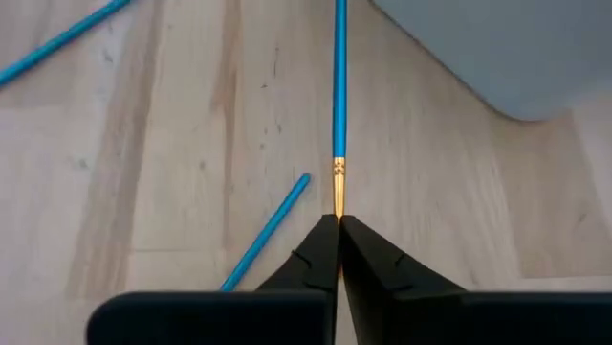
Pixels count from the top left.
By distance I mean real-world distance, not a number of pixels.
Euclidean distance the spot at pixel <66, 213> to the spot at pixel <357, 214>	14.4cm
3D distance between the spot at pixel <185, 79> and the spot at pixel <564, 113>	21.2cm
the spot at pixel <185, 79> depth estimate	17.5cm
